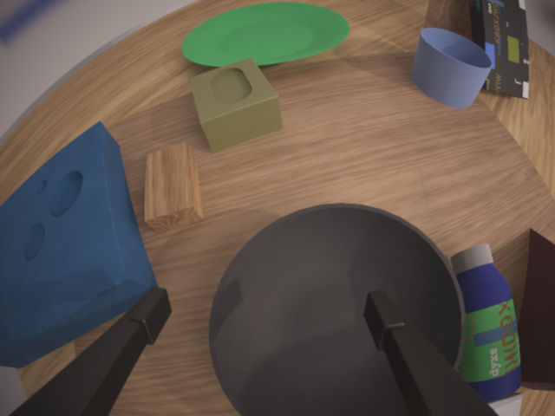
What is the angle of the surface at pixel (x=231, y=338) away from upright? approx. 29°
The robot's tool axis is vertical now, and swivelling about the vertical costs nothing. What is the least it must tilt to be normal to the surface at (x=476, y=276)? approx. 43°
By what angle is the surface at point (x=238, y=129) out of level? approx. 90°
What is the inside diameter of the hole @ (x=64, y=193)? approx. 48 millimetres
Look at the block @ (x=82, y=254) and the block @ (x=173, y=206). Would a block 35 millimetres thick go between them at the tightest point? no
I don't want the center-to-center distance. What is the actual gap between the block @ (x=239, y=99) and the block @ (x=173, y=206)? approx. 17 millimetres
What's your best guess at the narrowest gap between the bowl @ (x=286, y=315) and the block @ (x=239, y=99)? approx. 104 millimetres
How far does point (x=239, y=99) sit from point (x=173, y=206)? approx. 108 millimetres
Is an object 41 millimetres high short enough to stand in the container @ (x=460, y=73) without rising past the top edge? yes
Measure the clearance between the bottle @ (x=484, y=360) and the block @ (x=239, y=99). approx. 178 millimetres
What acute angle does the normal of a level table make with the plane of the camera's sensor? approx. 62°
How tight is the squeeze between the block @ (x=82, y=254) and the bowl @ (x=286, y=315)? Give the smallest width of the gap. approx. 58 millimetres
